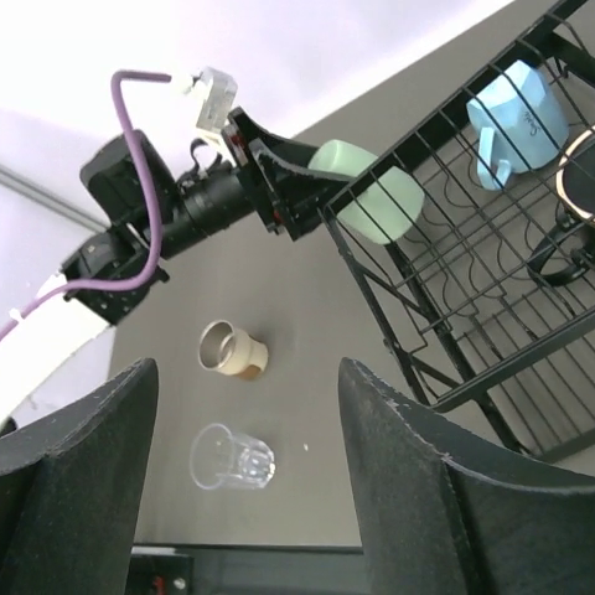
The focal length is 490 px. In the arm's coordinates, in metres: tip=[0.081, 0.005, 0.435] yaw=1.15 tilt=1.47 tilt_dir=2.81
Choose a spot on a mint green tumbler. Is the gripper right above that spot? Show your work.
Mint green tumbler: at (381, 213)
Spot straight below the gripper: (575, 518)
Offset right in the image: about -0.052 m
Offset up in the image: about 0.264 m
Image right, in the arm's axes = (cos(yaw), sin(yaw)) = (cos(1.15), sin(1.15)) = (0.408, 0.913)
Image up, in the arm's axes = (-sin(yaw), cos(yaw)) = (-0.913, 0.408)
Move = offset right * image right + offset up * image up = -0.052 * (0.408, 0.913) + 0.264 * (-0.913, 0.408) = (-0.262, 0.060) m
Target = tip + move = (0.081, 0.005) + (-0.262, 0.060) = (-0.181, 0.065) m
Distance to move = sqrt((-0.262)^2 + 0.060^2) = 0.269 m
Lined up (within 0.02 m)? 0.269 >= 0.02, so no
